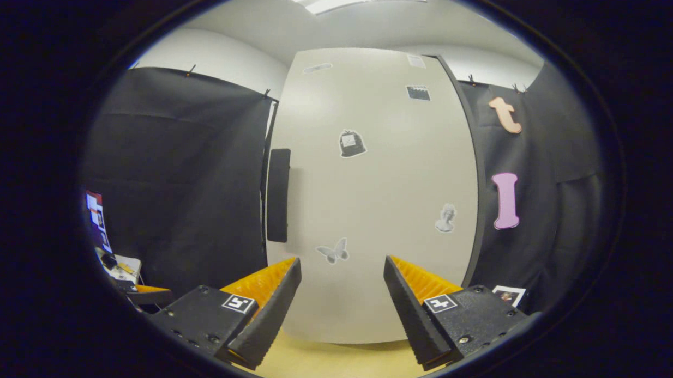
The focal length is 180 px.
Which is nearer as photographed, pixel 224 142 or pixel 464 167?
pixel 464 167

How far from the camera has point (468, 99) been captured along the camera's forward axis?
2.250 feet

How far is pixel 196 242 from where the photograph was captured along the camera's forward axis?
49.9cm

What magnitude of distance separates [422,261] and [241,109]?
937 mm

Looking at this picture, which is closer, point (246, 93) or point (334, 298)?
point (334, 298)

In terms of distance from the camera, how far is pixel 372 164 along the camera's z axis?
1.025ft

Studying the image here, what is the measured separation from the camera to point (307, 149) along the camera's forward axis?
1.170 ft

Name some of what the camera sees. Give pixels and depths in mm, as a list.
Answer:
- handle [277, 194]: 344 mm

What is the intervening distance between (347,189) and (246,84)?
161.1cm

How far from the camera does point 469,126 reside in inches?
10.02

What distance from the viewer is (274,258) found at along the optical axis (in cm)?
34.2

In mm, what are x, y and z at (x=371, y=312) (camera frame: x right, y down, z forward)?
(72, 299, 281)

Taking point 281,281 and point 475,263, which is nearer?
point 281,281

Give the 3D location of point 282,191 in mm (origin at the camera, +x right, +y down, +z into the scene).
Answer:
(-110, 5, 342)

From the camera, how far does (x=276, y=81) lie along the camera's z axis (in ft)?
3.906

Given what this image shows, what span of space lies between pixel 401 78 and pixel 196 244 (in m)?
0.908

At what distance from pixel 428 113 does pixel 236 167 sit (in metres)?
0.689

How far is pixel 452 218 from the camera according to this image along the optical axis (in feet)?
0.846
